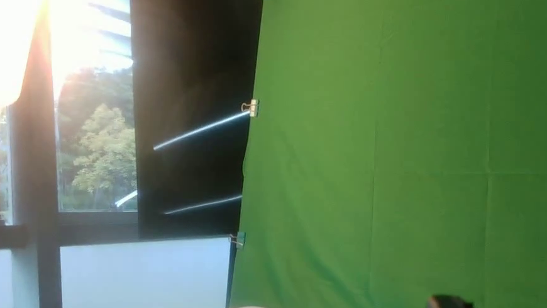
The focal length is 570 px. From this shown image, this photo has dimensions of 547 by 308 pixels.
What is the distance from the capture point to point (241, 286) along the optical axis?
3.282 feet

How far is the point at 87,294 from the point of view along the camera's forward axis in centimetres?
164.6

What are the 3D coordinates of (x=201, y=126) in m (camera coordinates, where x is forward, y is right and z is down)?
(1.094, -0.136, -0.051)

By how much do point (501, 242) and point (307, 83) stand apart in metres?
0.380

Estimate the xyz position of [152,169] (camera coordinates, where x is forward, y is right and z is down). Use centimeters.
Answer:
(103.0, -21.5, 2.9)

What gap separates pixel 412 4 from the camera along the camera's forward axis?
30.34 inches

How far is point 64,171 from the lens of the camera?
5.286ft

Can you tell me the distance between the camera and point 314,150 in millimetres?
883

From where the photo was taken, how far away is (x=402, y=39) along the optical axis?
0.780 metres

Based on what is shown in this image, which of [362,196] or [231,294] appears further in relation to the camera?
[231,294]

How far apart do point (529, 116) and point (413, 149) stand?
6.16 inches

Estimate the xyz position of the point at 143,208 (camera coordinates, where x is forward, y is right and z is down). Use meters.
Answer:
(1.010, -0.228, 0.095)

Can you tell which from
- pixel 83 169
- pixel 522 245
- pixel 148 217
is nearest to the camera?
pixel 522 245

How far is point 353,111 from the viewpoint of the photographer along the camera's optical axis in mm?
834

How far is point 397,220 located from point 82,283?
1.149 m

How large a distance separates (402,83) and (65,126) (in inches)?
44.50

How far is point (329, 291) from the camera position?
853 mm

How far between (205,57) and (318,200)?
1.288ft

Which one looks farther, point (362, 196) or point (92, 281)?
point (92, 281)

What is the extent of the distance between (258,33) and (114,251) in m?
0.957

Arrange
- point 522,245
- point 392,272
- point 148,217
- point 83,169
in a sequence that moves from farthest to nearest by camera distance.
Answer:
point 83,169, point 148,217, point 392,272, point 522,245

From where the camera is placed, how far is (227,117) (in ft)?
3.569

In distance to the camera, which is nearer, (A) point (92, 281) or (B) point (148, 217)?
(B) point (148, 217)
